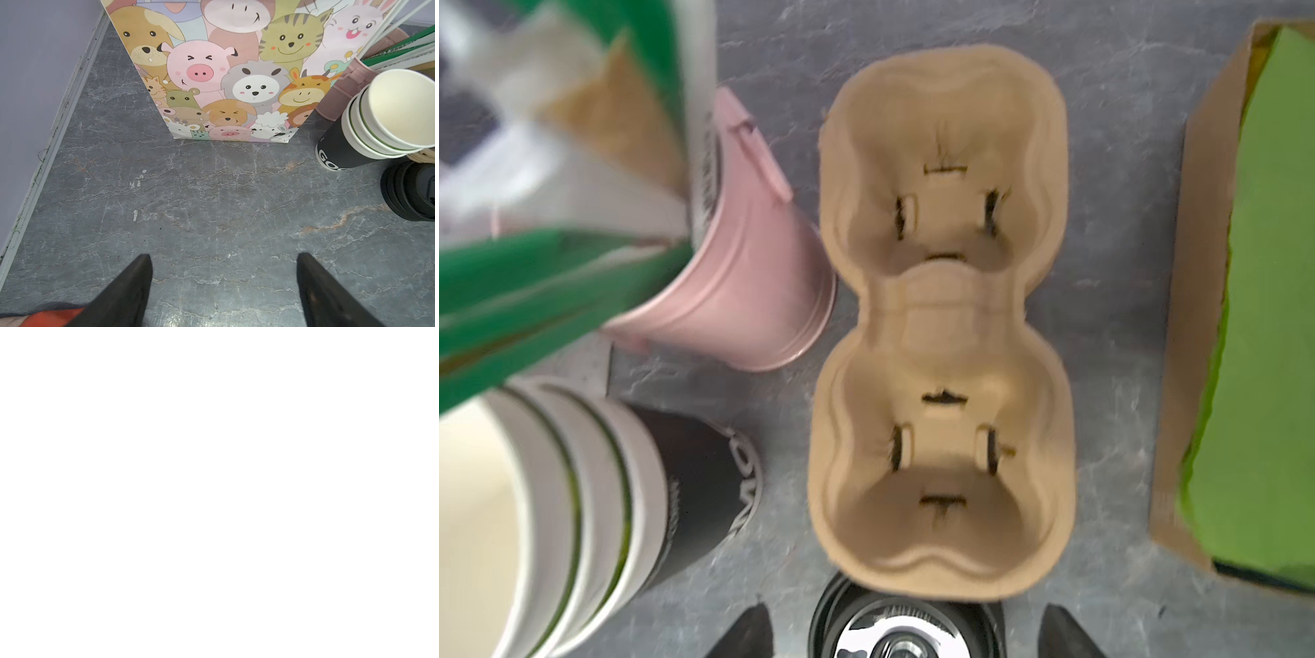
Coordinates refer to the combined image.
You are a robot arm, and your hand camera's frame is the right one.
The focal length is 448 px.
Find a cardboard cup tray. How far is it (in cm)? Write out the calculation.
Location: (942, 340)
Endpoints: (942, 48), (942, 597)
Size in pixels = 597 − 48 = 549 px
Physical size ≈ 21.8 cm
Distance from the camera = focal length × physical size / size in pixels = 448 × 21.8 / 549 = 17.8 cm
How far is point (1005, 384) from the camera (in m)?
0.191
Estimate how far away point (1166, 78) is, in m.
0.239
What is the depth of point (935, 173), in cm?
22.9
